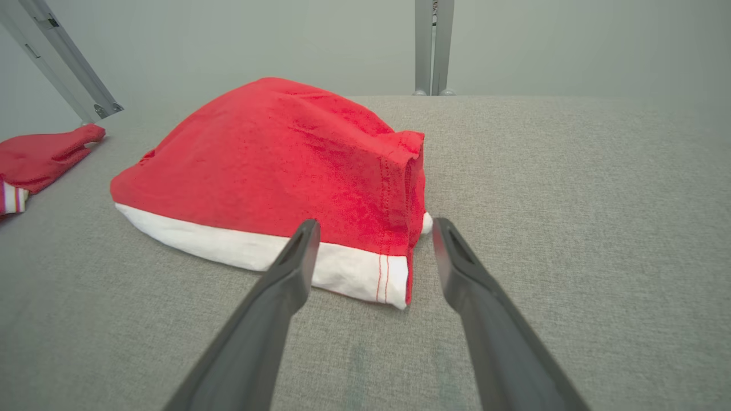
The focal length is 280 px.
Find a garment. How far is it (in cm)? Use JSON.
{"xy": [282, 157], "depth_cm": 21.2}
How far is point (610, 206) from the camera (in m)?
0.22
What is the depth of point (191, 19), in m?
0.67
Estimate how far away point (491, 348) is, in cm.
6.6
